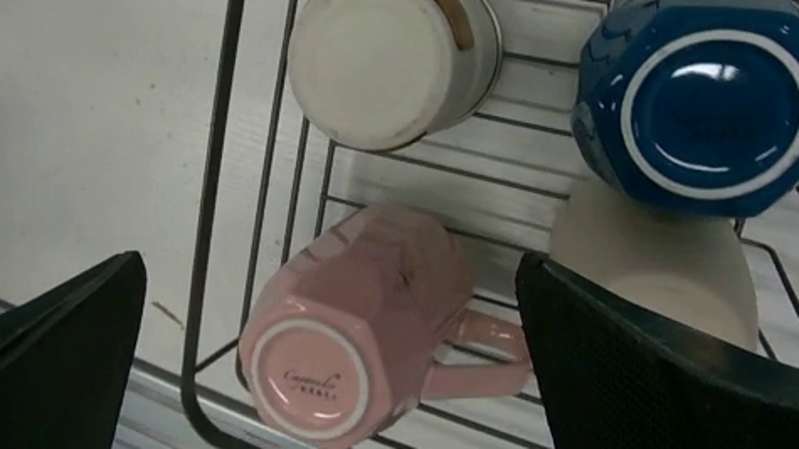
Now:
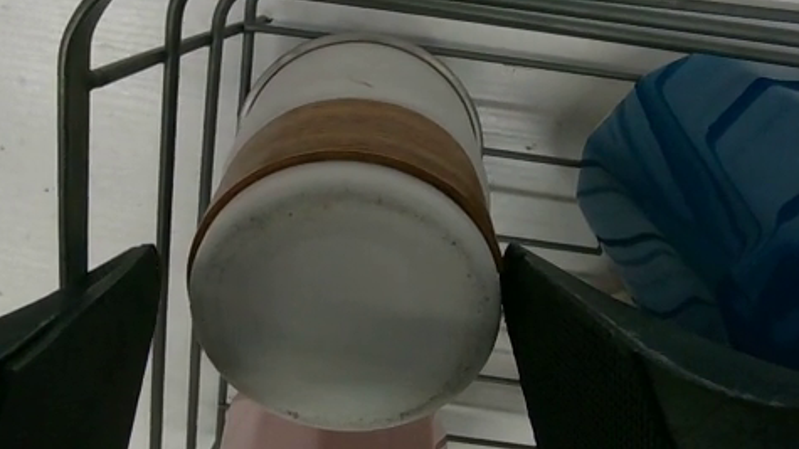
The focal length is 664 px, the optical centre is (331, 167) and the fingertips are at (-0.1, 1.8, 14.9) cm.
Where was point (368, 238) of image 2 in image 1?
[377, 9]
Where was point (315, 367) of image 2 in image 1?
[345, 96]
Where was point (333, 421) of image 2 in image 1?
[357, 137]
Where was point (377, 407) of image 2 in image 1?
[379, 124]
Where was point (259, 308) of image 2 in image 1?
[318, 56]
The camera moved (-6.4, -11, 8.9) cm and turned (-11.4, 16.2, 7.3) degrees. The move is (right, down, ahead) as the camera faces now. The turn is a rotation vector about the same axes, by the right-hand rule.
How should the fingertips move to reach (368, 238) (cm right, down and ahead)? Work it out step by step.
Match in image 1: (377, 9)
Lens distortion: small
Without the rotation = (377, 9) rotated by (11.4, -16.2, -7.3) degrees = (151, -139)
Disparity in y = -139 - 238 = -377 px
Pixels from centre = -139 - 167 = -306 px
Depth = (focal length * move down - pixels from centre * move ahead) / disparity = (664 * (-11) - (-306) * 8.9) / (-377) = (-7304 - (-2723.4)) / (-377) = -4580.6 / (-377) = 12.2 cm
Right of the camera = (x - centre x) * depth / focal length = (368 - 331) * 12.2 / 664 = 0.7 cm
Down from the camera = (y - centre y) * depth / focal length = (238 - 167) * 12.2 / 664 = 1.3 cm
From the fingertips = (right, down, depth) - fingertips = (0.7, 1.3, 12.2) - (-0.1, 1.8, 14.9) = (0.8, -0.5, -2.7) cm
Is that point where the fingertips would close? no
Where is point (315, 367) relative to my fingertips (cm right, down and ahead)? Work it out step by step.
Match in image 1: (345, 96)
Lens distortion: small
Without the rotation = (345, 96) rotated by (11.4, -16.2, -7.3) degrees = (130, -37)
Disparity in y = -37 - 367 = -404 px
Pixels from centre = -37 - 167 = -204 px
Depth = (focal length * move down - pixels from centre * move ahead) / disparity = (664 * (-11) - (-204) * 8.9) / (-404) = (-7304 - (-1815.6)) / (-404) = -5488.4 / (-404) = 13.6 cm
Right of the camera = (x - centre x) * depth / focal length = (315 - 331) * 13.6 / 664 = -0.3 cm
Down from the camera = (y - centre y) * depth / focal length = (367 - 167) * 13.6 / 664 = 4.1 cm
From the fingertips = (right, down, depth) - fingertips = (-0.3, 4.1, 13.6) - (-0.1, 1.8, 14.9) = (-0.2, 2.3, -1.3) cm
Is that point where the fingertips would close? maybe
